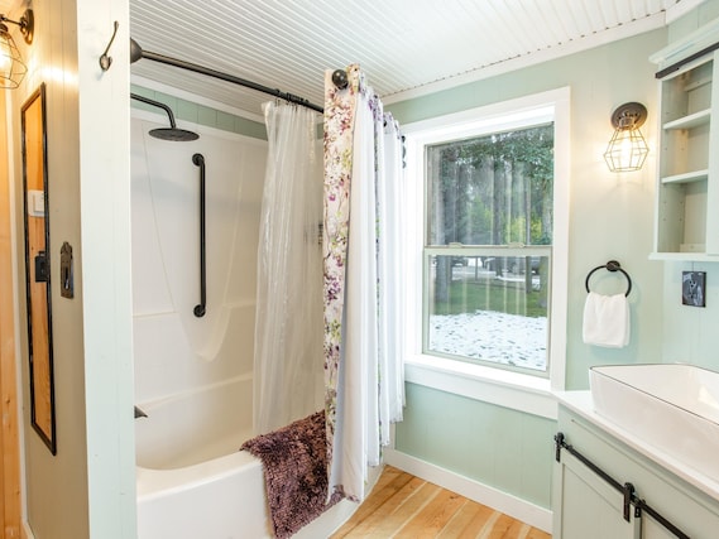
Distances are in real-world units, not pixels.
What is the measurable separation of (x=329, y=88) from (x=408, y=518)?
2.16 meters

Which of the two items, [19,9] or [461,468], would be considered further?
[461,468]

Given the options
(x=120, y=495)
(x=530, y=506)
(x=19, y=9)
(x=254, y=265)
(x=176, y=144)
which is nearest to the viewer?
(x=120, y=495)

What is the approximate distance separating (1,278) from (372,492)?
218 centimetres

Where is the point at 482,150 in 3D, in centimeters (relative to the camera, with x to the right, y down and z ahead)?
(73, -71, 227)

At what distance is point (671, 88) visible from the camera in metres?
1.49

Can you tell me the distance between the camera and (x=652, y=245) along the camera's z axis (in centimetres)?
164

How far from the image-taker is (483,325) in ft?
7.56

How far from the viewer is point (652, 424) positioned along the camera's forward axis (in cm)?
108

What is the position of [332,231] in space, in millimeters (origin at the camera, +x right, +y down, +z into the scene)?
(-113, -157, 1532)

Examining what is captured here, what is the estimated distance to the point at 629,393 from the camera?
1.16 metres

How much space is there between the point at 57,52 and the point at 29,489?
1.80 metres

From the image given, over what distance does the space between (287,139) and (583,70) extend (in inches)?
56.5

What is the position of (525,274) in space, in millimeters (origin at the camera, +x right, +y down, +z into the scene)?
(932, 29, 2145)

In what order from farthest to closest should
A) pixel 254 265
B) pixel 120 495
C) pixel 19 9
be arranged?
pixel 254 265
pixel 19 9
pixel 120 495

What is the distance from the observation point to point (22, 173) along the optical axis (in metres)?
1.48

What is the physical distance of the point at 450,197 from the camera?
2.40 meters

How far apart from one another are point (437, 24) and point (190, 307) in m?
2.11

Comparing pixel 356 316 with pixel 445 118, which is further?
pixel 445 118

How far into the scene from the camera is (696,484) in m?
0.92

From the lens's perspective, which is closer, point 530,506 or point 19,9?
point 19,9

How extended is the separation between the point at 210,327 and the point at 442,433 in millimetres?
1645

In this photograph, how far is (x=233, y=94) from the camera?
7.64ft
